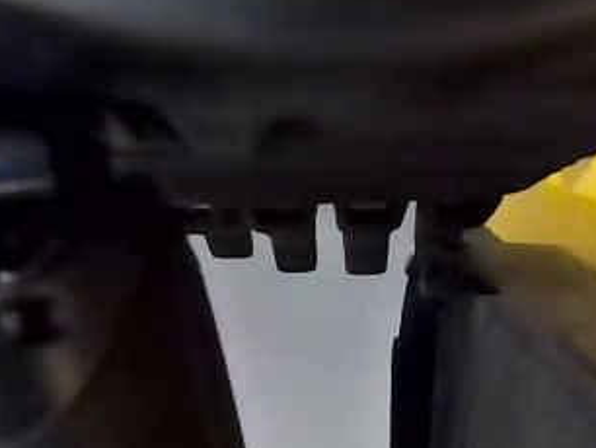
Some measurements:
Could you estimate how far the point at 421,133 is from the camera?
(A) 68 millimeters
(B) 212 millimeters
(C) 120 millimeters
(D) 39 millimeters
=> A
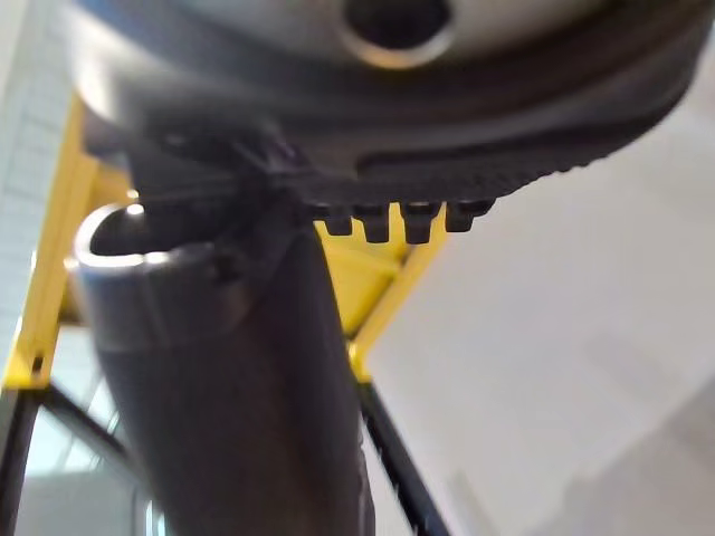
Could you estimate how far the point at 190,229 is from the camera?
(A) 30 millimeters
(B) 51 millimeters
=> B
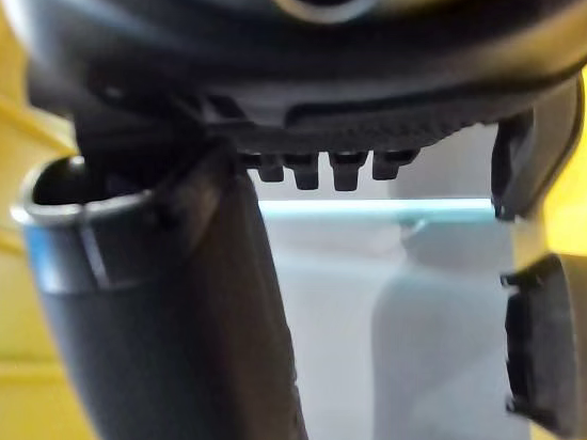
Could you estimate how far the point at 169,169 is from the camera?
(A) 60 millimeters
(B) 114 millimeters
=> A
